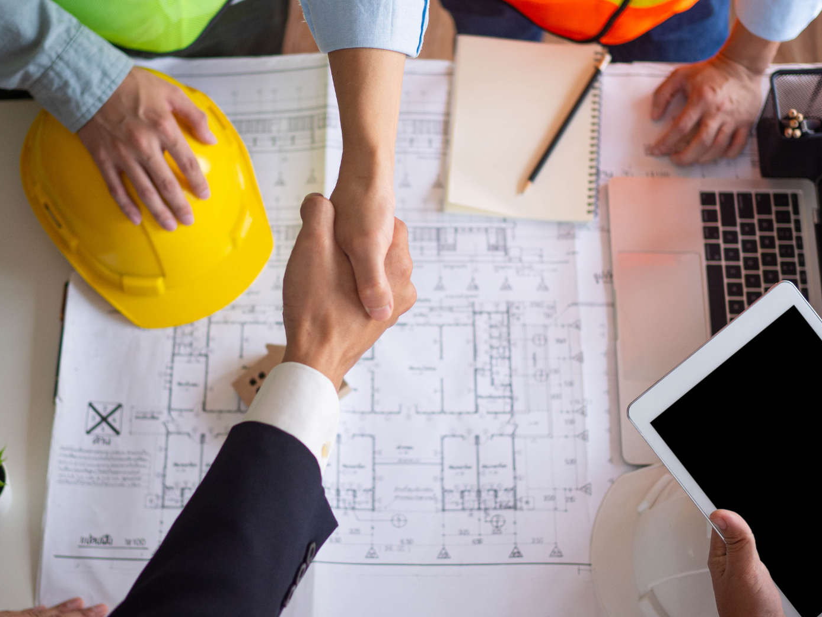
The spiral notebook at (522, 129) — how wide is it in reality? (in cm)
16.5 cm
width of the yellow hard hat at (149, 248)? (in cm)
23.4 cm
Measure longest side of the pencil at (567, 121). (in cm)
17.6 cm
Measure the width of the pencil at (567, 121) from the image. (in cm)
0.8 cm
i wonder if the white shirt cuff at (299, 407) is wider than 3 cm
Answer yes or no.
yes
